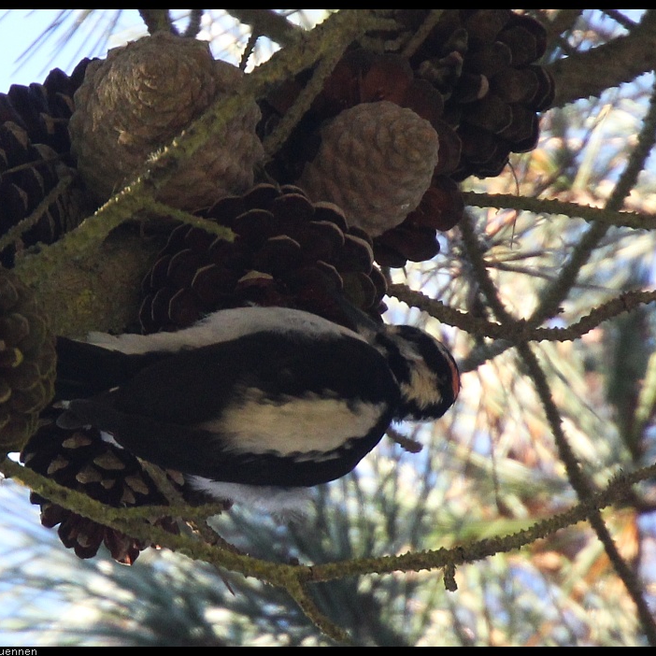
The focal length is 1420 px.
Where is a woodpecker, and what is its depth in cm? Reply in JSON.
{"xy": [255, 394], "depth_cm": 56.9}
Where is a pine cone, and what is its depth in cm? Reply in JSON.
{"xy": [263, 261], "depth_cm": 56.3}
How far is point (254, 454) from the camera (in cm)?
56.7
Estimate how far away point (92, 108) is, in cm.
55.6
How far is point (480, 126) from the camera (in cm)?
61.0
